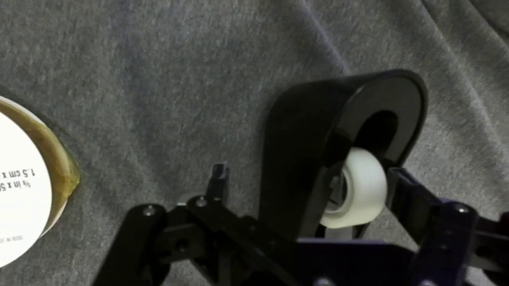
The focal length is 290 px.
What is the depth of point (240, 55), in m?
0.189
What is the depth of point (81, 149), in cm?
18.4
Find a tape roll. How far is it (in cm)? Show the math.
Pixel: (361, 207)
Opposite edges: (347, 226), (375, 157)
Apparent size = √((375 − 347)² + (226 − 157)²) = 74 px
Real size ≈ 4.2 cm
Depth = focal length × real size ÷ apparent size = 290 × 4.2 ÷ 74 = 16.5 cm
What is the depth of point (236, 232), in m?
0.090
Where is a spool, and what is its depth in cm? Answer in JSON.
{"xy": [34, 201], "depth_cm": 16.2}
